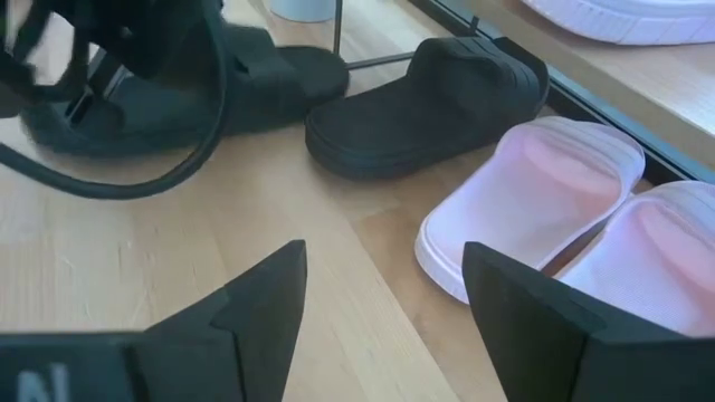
How far is it, along the gripper's heading, from the fingertips to the black slide located at x=470, y=91, in millimetres? Tell me briefly.
About 263 millimeters, forward only.
Hey, is the pink slide located at x=560, y=174 within 200 millimeters of your fingertips right now? Yes or no?
no
Should the TCP slide left or right to align with the black slide located at x=470, y=91? Tell me briefly.
The answer is right.
